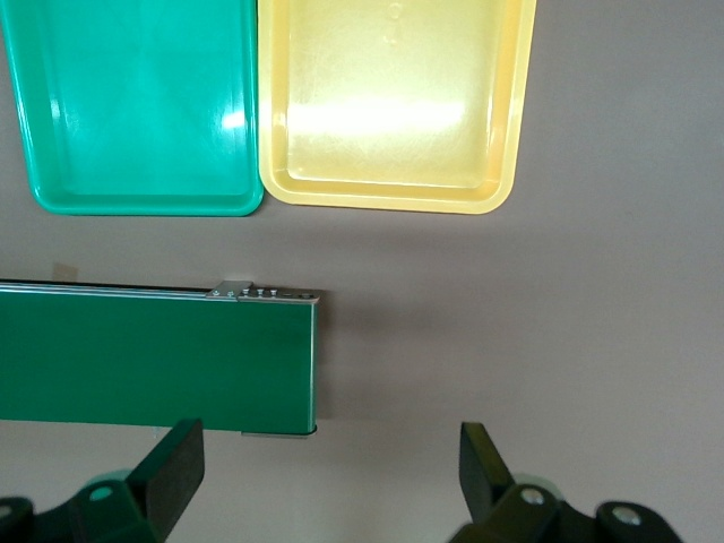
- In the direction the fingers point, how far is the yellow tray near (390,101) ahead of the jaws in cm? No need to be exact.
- 32 centimeters
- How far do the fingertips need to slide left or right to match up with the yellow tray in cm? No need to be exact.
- 4 centimeters right
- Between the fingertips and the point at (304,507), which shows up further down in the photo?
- the point at (304,507)
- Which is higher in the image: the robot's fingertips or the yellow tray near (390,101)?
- the yellow tray near (390,101)
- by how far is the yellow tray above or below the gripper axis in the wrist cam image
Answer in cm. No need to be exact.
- 21 centimeters up
